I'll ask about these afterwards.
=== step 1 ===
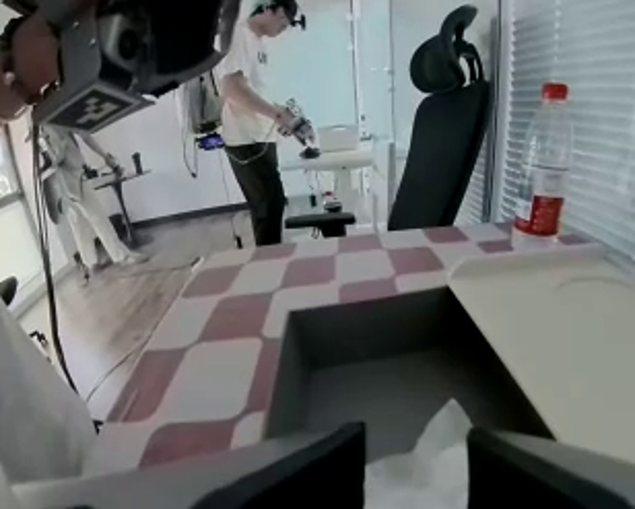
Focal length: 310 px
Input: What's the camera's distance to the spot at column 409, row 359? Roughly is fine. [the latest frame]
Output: Approximately 22 centimetres
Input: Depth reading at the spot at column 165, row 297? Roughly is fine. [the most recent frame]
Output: Approximately 225 centimetres
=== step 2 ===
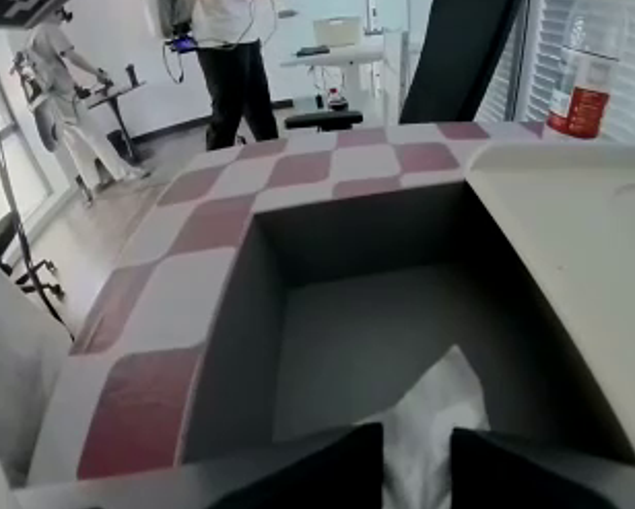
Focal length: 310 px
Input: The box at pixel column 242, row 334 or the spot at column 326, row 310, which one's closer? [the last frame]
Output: The box at pixel column 242, row 334
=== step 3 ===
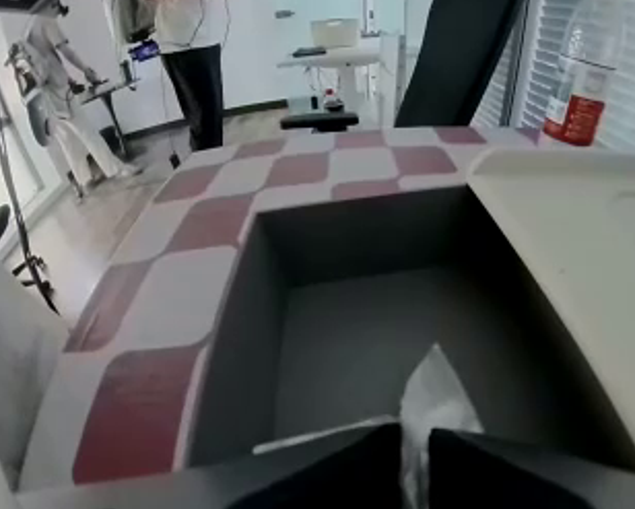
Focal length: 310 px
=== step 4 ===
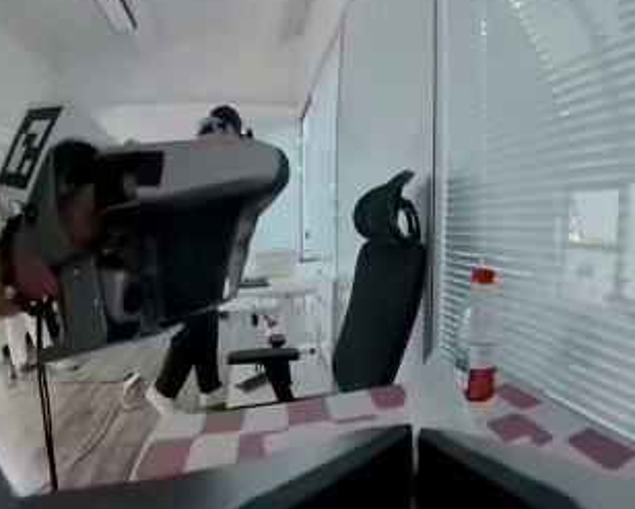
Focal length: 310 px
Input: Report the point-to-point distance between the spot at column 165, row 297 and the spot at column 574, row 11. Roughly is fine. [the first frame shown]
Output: Approximately 253 centimetres
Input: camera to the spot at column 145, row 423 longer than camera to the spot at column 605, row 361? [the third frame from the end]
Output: Yes
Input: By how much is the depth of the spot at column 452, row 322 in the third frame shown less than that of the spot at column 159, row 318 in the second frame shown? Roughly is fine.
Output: 6 centimetres
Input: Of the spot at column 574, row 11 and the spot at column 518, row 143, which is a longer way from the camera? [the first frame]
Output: The spot at column 518, row 143
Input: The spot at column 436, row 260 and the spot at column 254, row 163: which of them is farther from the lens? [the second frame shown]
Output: The spot at column 254, row 163
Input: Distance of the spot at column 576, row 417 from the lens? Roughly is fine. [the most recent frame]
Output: Approximately 33 centimetres
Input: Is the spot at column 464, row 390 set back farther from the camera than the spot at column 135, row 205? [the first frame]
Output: No
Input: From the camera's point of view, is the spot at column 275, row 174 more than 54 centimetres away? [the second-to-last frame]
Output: No
